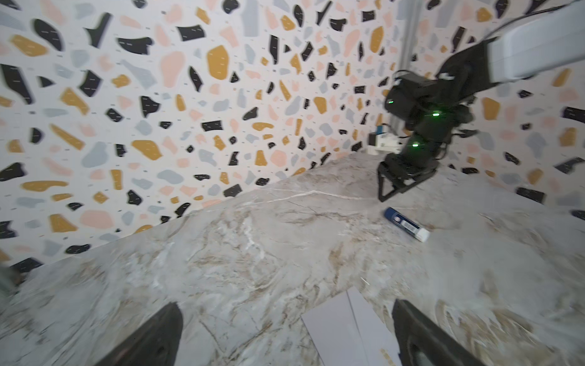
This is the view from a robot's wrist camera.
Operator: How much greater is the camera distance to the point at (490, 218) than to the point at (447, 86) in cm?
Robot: 16.1 cm.
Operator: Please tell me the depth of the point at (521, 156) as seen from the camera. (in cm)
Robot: 58.2 cm.
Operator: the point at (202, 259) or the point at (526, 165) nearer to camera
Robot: The point at (202, 259).
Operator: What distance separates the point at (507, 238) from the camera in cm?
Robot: 44.1 cm.
